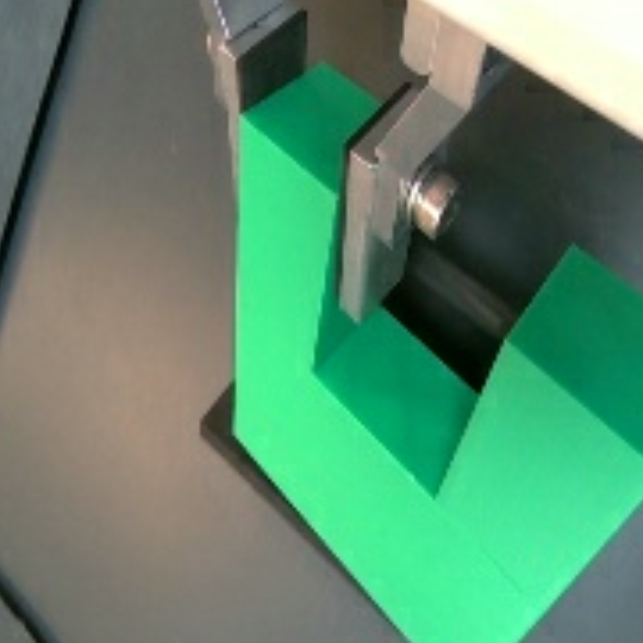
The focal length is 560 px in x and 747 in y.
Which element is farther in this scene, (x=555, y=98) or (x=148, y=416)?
(x=148, y=416)

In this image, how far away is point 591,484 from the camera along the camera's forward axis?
0.10 meters

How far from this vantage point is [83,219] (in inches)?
10.59

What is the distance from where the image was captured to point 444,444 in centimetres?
14.0

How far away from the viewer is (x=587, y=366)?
0.10 meters

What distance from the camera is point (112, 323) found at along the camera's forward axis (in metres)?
0.27

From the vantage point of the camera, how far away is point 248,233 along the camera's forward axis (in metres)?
0.14

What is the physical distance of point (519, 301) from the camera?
20.4 cm

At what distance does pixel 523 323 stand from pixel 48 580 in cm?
27.5

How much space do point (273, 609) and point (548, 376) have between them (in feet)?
0.58

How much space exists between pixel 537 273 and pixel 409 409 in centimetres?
8.3

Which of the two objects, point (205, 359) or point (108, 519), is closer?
point (205, 359)

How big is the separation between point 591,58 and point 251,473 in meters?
0.16

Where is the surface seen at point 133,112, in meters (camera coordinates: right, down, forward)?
(-0.088, -0.073, 0.258)

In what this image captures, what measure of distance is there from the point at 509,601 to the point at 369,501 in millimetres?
40

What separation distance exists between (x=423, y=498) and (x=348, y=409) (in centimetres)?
2.5

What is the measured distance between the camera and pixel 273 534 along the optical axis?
0.24 meters

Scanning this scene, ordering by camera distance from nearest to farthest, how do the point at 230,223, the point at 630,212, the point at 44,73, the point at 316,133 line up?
1. the point at 316,133
2. the point at 630,212
3. the point at 230,223
4. the point at 44,73

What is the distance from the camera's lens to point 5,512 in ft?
0.96

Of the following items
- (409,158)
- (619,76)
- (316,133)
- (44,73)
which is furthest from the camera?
(44,73)

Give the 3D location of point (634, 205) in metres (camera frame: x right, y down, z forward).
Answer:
(0.103, -0.029, 0.191)

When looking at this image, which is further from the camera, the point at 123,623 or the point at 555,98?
the point at 123,623

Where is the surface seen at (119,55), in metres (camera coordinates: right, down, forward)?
(-0.095, -0.094, 0.259)
